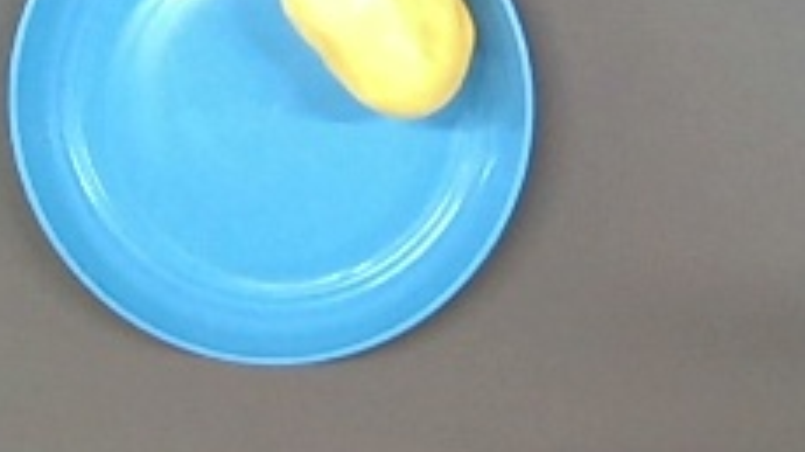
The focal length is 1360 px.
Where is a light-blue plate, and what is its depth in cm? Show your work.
Pixel: (264, 222)
Edge pixels: (12, 101), (533, 101)
Span in pixels = 533 - 12 = 521 px
Actual span: about 19.9 cm
Depth = focal length * actual span / span in pixels = 1360 * 19.9 / 521 = 51.9 cm
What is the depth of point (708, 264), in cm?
55.5
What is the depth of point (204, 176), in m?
0.536
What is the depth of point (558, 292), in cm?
55.6
